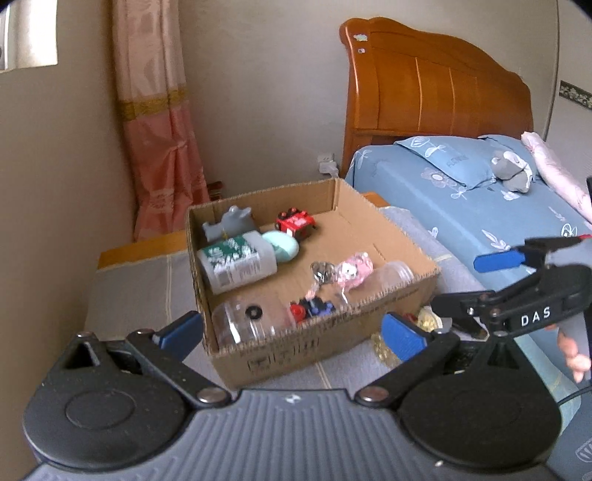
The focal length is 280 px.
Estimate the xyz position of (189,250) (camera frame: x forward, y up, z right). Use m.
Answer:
(0.305, -0.002, -0.121)

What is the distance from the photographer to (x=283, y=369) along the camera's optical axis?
0.828ft

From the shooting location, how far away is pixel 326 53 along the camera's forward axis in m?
1.011

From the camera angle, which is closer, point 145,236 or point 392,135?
point 145,236

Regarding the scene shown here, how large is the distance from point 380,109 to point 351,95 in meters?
0.142

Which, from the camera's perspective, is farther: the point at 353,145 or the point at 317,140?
the point at 317,140

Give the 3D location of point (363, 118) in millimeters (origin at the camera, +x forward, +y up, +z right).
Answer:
(1069, 554, 296)

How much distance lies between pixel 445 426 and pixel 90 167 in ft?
2.302

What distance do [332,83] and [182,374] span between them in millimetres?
1330

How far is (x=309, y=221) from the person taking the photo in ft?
1.328

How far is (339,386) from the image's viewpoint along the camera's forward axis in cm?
25.4

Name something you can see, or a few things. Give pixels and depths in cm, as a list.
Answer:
- white bottle (236, 264): 30.2 cm
- blue-sheeted bed (481, 207): 76.7 cm
- cardboard box (392, 292): 24.6 cm

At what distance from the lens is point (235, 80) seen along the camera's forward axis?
0.982 m

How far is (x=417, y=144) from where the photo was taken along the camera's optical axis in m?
1.053

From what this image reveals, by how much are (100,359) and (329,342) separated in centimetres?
21.7

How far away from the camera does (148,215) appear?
2.632 ft

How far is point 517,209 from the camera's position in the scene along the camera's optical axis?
0.774m

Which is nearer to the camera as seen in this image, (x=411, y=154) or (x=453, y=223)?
(x=453, y=223)
